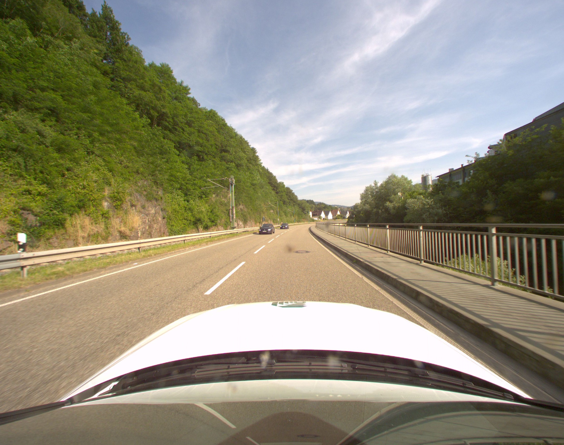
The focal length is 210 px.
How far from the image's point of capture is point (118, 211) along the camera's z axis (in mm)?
18963

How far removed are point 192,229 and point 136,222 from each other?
1067 centimetres

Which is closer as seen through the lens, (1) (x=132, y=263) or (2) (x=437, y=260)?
(2) (x=437, y=260)

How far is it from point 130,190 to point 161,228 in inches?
215

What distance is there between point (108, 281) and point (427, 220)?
112 feet

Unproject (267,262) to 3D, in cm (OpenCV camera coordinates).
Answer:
(-73, 158, 823)

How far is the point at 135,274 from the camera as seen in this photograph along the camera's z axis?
644cm

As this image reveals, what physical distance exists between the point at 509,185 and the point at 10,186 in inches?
1722

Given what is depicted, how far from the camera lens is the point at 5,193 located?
39.5ft

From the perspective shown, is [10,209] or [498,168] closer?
[10,209]

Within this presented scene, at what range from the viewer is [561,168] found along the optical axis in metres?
22.6

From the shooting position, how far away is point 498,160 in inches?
1157

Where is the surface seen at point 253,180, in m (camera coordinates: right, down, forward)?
(-11.52, -14.28, 74.91)

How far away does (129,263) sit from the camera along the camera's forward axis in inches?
314

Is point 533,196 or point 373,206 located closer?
point 533,196

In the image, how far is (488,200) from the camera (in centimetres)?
2512

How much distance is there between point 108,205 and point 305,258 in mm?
18519

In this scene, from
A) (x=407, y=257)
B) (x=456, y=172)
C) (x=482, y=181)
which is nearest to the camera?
(x=407, y=257)

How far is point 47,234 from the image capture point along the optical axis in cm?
1329

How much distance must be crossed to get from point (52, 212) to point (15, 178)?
8.78 ft

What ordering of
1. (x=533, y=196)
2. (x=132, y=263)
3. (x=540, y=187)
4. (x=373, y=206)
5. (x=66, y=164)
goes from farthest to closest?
(x=373, y=206), (x=533, y=196), (x=540, y=187), (x=66, y=164), (x=132, y=263)

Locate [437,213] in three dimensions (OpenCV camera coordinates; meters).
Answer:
(20.64, -1.06, 28.86)

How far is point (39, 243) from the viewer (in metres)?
12.7
